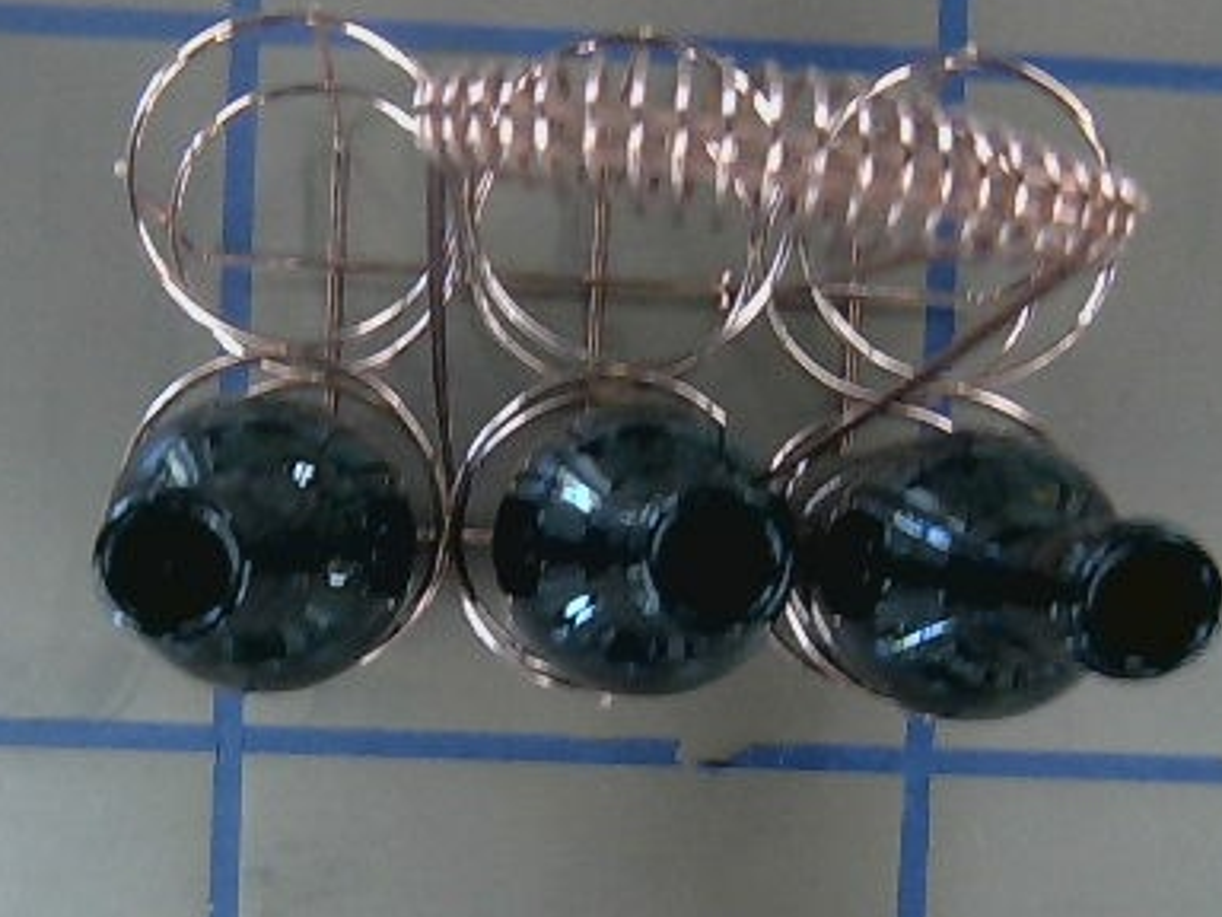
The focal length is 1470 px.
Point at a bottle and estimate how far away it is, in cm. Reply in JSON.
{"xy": [972, 574], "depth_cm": 32.5}
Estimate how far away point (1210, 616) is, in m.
0.253
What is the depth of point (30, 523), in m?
0.495
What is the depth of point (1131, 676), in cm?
25.6
